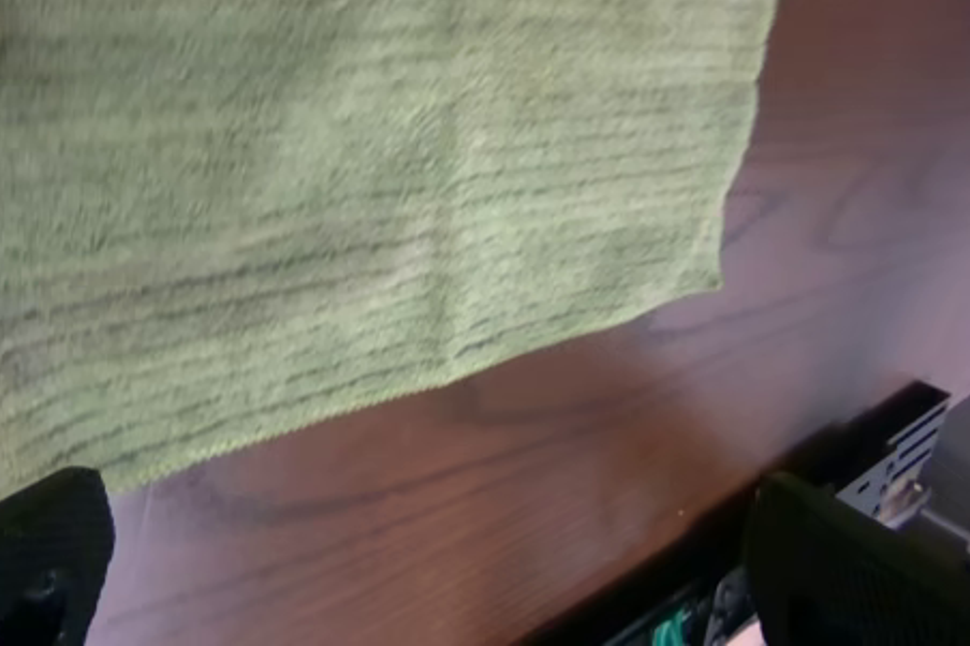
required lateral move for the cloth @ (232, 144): left
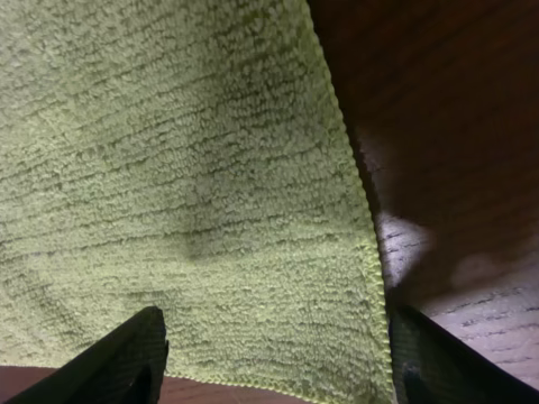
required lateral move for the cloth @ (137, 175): left
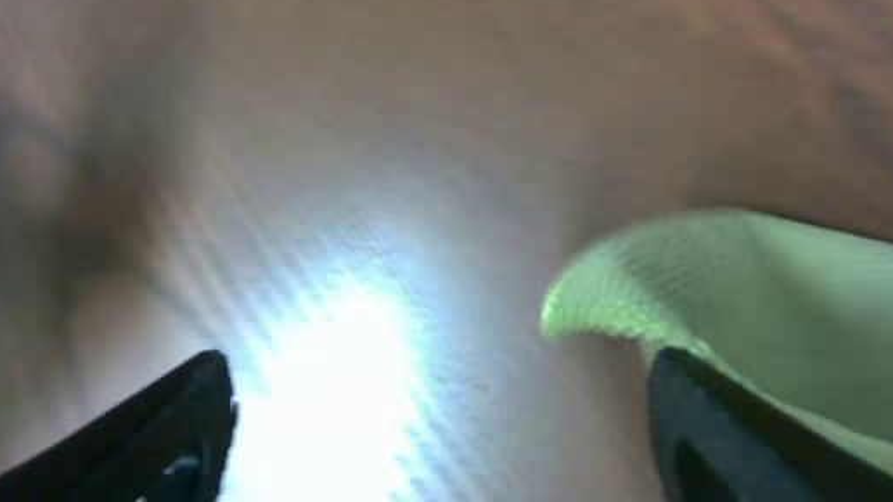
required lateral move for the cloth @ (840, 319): right
